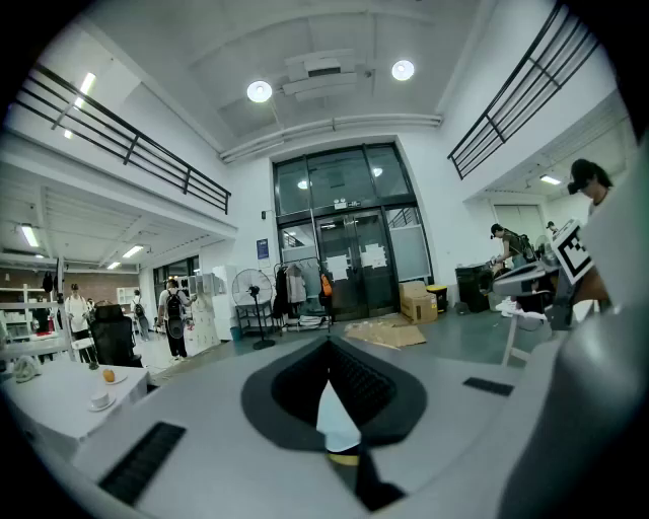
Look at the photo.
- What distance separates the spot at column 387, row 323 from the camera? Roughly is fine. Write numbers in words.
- nine feet
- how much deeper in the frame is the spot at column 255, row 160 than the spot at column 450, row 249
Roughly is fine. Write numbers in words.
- three feet
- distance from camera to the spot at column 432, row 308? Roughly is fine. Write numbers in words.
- eight feet
